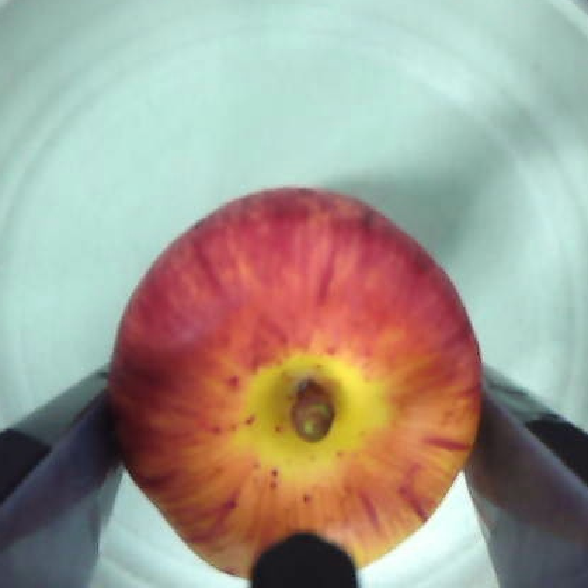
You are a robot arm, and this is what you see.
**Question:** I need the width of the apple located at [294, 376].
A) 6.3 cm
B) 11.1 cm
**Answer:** A

